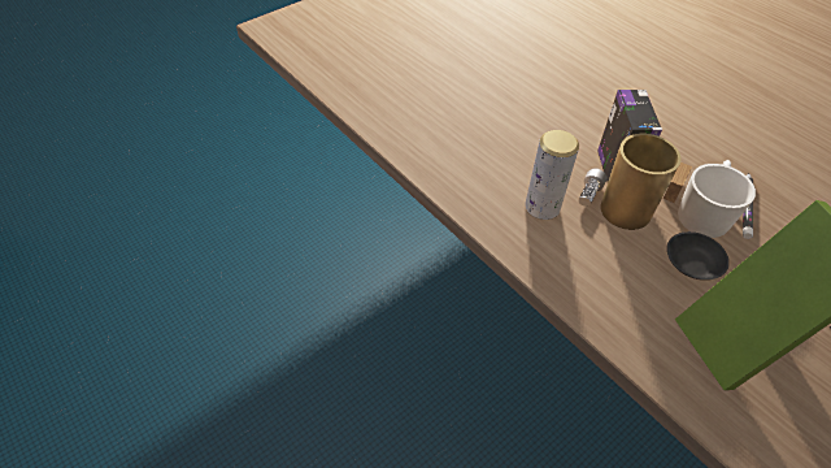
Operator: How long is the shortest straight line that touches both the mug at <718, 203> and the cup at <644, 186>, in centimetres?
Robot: 3.2
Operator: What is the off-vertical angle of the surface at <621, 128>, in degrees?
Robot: 0
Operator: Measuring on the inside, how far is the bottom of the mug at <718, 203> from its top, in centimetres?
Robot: 6.4
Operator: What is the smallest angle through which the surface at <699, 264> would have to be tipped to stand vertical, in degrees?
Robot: 90
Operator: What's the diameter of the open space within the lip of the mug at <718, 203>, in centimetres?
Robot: 7.8
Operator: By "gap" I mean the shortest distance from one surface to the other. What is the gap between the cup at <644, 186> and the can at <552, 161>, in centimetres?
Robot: 5.9
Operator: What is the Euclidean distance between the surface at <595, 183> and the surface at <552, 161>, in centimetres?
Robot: 14.2
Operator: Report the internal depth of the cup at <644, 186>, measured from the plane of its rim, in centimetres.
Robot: 11.5
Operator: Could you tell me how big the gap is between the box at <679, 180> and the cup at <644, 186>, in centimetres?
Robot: 2.9
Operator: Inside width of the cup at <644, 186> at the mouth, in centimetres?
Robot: 7.3
